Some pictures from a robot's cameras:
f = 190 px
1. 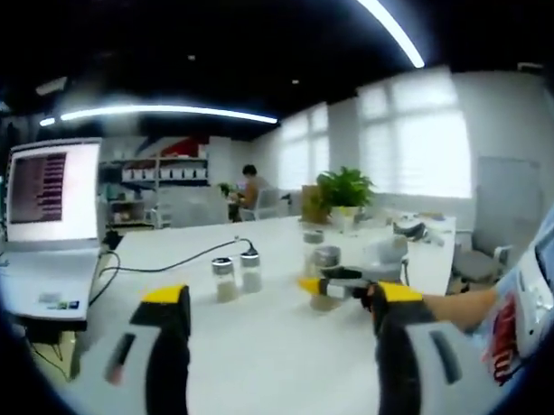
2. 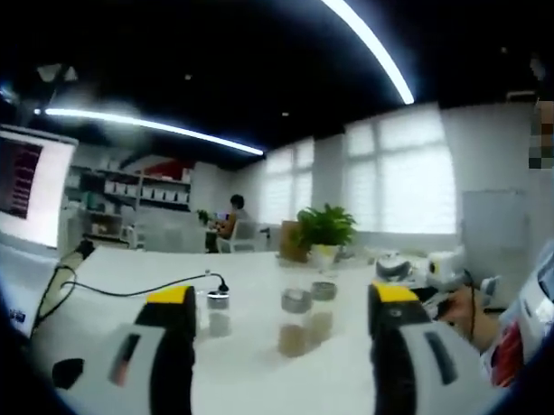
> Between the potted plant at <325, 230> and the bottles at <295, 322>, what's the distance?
0.79 m
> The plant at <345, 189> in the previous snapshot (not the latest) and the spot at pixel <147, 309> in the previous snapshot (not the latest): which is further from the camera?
The plant at <345, 189> in the previous snapshot (not the latest)
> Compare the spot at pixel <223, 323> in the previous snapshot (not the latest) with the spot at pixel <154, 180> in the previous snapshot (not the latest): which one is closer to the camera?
The spot at pixel <223, 323> in the previous snapshot (not the latest)
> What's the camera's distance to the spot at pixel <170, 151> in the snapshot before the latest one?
4.40 m
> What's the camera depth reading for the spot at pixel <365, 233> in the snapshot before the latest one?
0.93 m
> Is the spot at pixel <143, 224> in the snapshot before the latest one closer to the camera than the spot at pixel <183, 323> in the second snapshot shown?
No
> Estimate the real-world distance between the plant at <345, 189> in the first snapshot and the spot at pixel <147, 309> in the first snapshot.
1.07 m
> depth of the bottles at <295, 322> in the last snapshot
0.27 m
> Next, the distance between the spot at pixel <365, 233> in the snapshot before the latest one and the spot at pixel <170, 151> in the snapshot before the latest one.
5.13 m
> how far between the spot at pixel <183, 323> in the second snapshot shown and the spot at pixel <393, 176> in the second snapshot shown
2.71 m
